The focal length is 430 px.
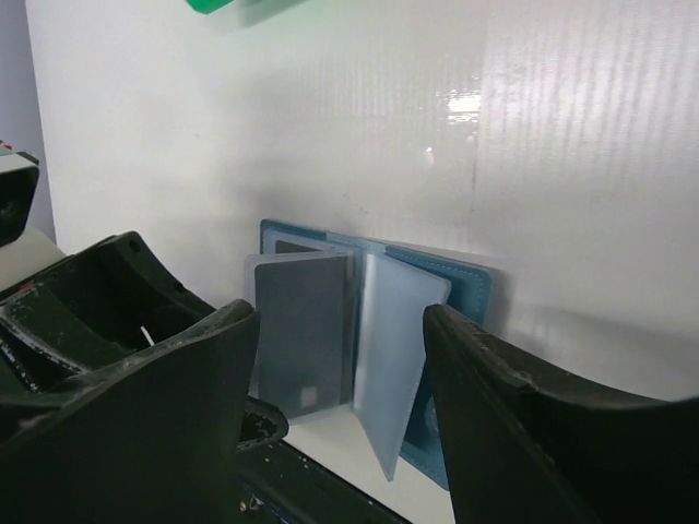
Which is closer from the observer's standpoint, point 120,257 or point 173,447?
point 173,447

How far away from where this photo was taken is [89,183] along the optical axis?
0.463m

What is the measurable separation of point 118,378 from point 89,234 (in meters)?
0.483

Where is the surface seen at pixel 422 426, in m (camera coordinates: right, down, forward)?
(0.037, 0.081, 0.207)

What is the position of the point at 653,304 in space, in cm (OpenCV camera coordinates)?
(10.6, 1.6, 14.7)

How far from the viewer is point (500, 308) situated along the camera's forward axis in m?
0.183

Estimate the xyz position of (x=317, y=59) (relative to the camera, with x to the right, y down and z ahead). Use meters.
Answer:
(-0.016, -0.107, 0.229)

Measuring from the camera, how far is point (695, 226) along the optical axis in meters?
0.137

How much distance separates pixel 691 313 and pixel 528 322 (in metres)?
0.054

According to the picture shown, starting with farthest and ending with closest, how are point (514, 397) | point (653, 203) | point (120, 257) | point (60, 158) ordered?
1. point (60, 158)
2. point (120, 257)
3. point (653, 203)
4. point (514, 397)

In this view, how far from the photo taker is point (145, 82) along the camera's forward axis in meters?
0.350

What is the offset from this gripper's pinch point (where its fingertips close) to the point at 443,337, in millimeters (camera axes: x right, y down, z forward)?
(30, 4, -27)

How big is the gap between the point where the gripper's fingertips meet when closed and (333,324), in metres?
0.066

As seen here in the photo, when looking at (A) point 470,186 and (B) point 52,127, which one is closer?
(A) point 470,186

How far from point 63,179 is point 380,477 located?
1.645 ft

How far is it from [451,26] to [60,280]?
207 millimetres

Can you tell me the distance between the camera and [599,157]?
0.496 ft

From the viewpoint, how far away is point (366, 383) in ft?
0.722

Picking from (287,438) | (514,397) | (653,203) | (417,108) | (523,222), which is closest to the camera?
(514,397)

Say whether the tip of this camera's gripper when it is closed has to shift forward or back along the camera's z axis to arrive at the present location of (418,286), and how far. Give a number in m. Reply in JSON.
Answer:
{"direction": "forward", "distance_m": 0.043}

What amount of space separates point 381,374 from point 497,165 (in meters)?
0.110

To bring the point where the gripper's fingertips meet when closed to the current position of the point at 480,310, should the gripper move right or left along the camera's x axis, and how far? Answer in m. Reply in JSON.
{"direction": "right", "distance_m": 0.060}

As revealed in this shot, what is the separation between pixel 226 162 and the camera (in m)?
0.294

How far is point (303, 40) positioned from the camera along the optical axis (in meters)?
0.233

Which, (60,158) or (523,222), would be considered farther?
(60,158)

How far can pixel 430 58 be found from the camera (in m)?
0.187

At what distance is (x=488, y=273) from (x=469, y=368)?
0.093 m
